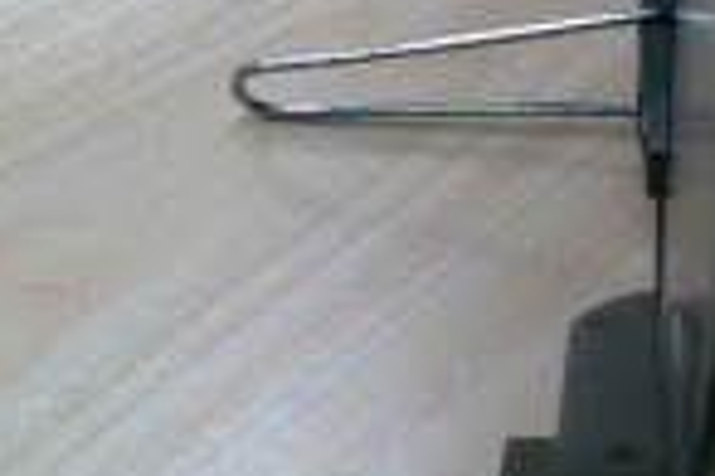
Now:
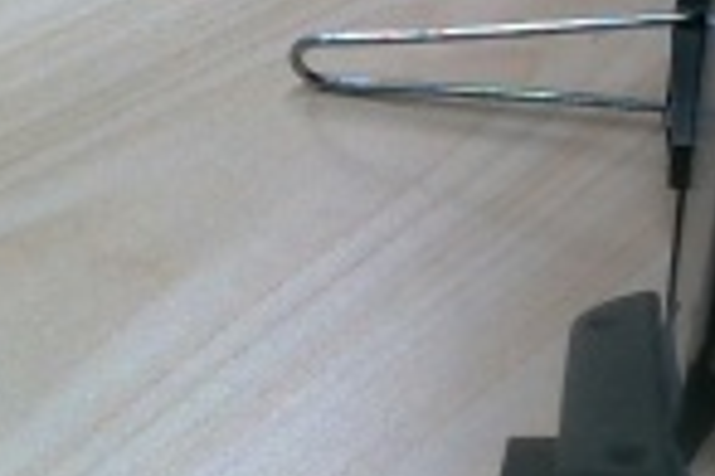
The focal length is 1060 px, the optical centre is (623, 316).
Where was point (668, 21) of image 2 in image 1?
[633, 20]
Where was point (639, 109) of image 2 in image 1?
[604, 114]
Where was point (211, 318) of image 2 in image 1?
[132, 346]
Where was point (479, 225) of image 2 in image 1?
[423, 239]
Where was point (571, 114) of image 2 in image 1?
[524, 118]
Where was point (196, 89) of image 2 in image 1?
[121, 103]
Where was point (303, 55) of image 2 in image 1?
[236, 64]
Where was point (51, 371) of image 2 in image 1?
out of view
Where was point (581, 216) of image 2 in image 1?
[534, 226]
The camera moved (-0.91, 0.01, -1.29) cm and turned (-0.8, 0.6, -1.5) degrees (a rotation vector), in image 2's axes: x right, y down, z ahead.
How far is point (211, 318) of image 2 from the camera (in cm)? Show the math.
Match in image 1: (132, 346)
Lens distortion: small
Without the rotation = (132, 346) rotated by (0.8, -0.6, 1.5) degrees = (118, 318)
Disparity in x = 118 − 211 = -93 px
Pixels from centre = 118 − 623 = -505 px
Depth = (focal length × move right − pixels from centre × move ahead) / disparity = (1060 × (-0.91) − (-505) × (-1.29)) / (-93) = (-964.6 − 651.45) / (-93) = -1616.05 / (-93) = 17.4 cm
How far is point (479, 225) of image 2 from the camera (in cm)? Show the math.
Match in image 1: (423, 239)
Lens distortion: small
Without the rotation = (423, 239) rotated by (0.8, -0.6, 1.5) degrees = (414, 219)
Disparity in x = 414 − 479 = -65 px
Pixels from centre = 414 − 623 = -209 px
Depth = (focal length × move right − pixels from centre × move ahead) / disparity = (1060 × (-0.91) − (-209) × (-1.29)) / (-65) = (-964.6 − 269.61) / (-65) = -1234.21 / (-65) = 19.0 cm
